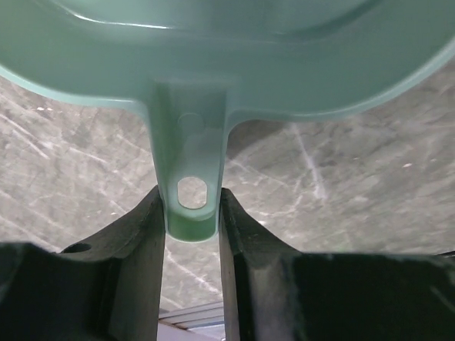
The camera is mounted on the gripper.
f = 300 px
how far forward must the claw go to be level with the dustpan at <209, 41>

1.9 centimetres

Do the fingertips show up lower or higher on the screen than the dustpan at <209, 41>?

lower

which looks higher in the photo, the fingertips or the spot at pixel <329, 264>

the fingertips

